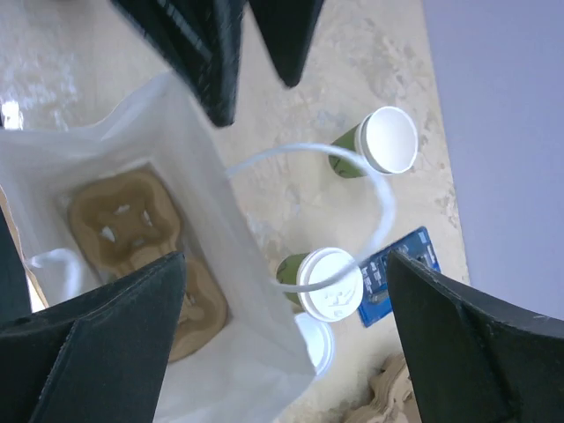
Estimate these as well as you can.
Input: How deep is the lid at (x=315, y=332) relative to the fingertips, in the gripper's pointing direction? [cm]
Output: 11.3 cm
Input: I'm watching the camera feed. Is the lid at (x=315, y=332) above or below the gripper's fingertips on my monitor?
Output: below
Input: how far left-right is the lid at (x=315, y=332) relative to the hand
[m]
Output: 0.041 m right
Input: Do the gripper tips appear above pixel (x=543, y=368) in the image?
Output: yes
